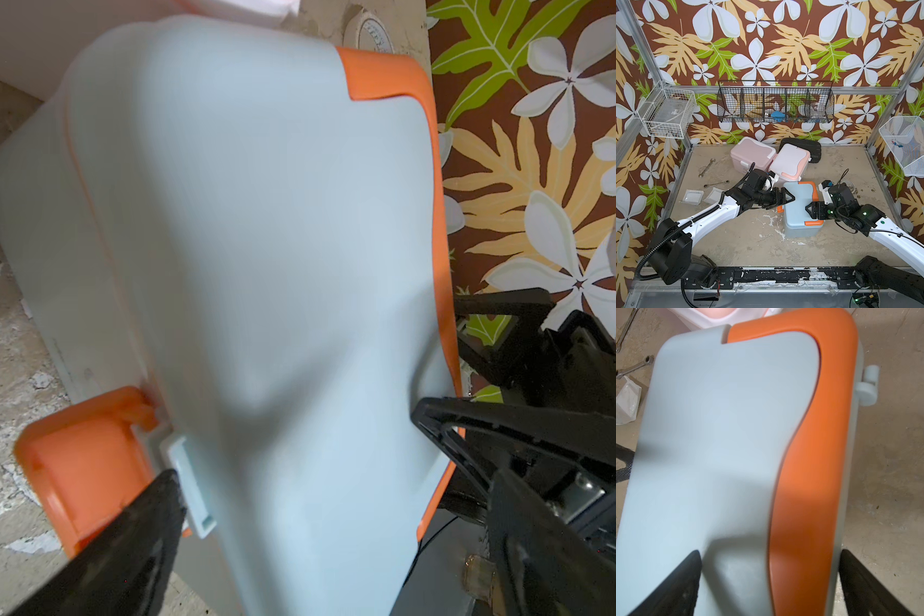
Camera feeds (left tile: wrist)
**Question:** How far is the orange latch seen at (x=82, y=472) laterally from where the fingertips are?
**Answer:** left 3 in

